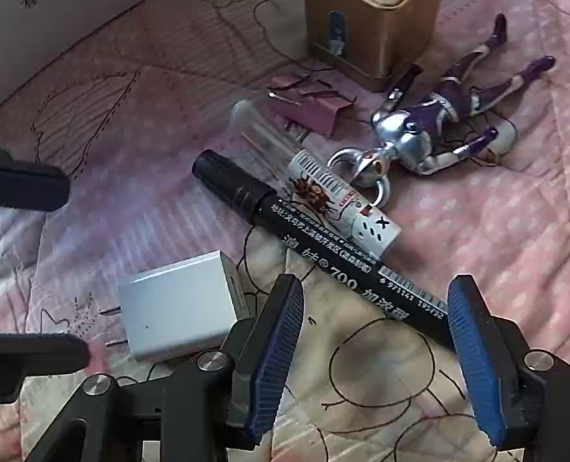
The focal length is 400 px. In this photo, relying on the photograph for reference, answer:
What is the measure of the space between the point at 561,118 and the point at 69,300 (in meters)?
0.237

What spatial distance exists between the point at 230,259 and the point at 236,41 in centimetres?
10.7

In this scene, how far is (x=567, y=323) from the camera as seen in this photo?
125mm

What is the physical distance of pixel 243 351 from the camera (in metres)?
0.090

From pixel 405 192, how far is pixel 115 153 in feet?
0.421

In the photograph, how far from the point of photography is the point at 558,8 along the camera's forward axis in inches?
6.47

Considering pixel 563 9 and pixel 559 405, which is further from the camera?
pixel 563 9

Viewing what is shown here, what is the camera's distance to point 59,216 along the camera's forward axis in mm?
166

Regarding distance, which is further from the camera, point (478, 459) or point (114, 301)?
point (114, 301)

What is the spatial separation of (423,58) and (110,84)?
0.157 m

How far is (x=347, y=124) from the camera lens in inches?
6.32

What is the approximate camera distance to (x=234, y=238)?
0.153 metres

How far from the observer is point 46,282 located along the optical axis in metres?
0.159

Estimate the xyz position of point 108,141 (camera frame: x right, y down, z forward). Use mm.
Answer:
(-85, -39, 173)

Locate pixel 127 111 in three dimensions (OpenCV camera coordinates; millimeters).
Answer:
(-78, -54, 177)

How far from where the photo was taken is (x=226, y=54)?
0.586 feet

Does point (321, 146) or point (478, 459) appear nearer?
point (478, 459)

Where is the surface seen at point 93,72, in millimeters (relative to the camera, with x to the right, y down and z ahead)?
(-109, -80, 189)

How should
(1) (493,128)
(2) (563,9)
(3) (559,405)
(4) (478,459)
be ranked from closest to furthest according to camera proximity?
(3) (559,405)
(4) (478,459)
(1) (493,128)
(2) (563,9)

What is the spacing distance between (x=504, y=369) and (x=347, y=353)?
70 mm

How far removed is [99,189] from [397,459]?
0.161 metres

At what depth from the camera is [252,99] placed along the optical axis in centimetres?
16.9

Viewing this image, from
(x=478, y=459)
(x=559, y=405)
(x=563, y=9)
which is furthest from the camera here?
(x=563, y=9)
